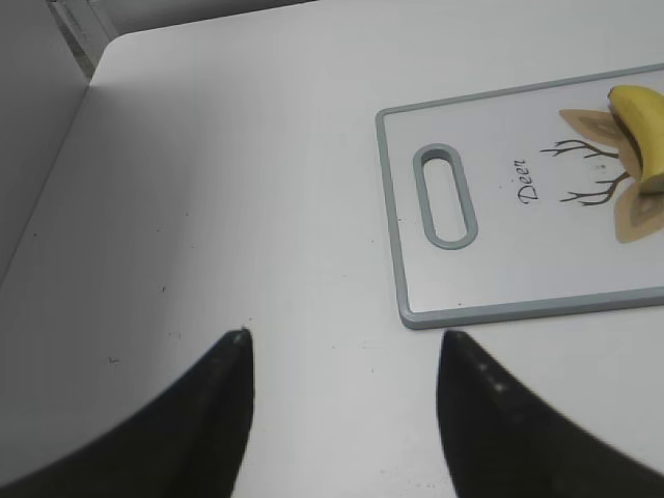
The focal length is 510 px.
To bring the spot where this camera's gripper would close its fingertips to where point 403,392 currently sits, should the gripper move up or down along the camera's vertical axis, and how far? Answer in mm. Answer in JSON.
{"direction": "down", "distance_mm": 70}

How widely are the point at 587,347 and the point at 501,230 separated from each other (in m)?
0.10

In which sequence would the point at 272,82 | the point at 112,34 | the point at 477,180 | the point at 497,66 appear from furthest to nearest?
the point at 112,34, the point at 272,82, the point at 497,66, the point at 477,180

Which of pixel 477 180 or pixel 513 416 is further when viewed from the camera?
pixel 477 180

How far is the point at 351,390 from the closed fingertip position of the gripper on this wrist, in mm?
226

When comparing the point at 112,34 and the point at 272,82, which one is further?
the point at 112,34

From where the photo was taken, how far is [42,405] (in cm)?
36.1

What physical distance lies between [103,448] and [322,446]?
0.874 ft

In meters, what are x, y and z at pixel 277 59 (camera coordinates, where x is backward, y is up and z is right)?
(-0.560, 0.191, -0.064)

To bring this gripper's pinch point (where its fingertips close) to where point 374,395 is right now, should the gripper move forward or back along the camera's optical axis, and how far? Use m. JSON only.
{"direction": "forward", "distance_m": 0.210}

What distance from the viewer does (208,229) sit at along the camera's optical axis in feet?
1.42

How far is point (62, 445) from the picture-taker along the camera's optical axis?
1.122 ft

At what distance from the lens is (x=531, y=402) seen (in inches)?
3.41

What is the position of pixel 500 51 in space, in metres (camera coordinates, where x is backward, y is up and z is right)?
(-0.511, 0.181, 0.164)

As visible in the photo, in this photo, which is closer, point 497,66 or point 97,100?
point 497,66

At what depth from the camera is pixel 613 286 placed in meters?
0.34

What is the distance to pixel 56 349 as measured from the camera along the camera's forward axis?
38.7 centimetres

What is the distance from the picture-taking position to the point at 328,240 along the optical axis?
0.41 metres

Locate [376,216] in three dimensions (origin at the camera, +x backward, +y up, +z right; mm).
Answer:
(-414, 14, 33)

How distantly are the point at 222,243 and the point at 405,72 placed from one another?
0.833 feet

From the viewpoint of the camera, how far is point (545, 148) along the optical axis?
42.1 cm

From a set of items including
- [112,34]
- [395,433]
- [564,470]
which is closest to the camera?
[564,470]

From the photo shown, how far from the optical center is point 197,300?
39.3 centimetres

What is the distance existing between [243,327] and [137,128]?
0.887ft

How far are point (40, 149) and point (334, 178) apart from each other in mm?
288

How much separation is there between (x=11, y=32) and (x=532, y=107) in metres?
0.47

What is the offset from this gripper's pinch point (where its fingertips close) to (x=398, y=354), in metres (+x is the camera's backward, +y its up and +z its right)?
(-0.224, -0.049, 0.041)
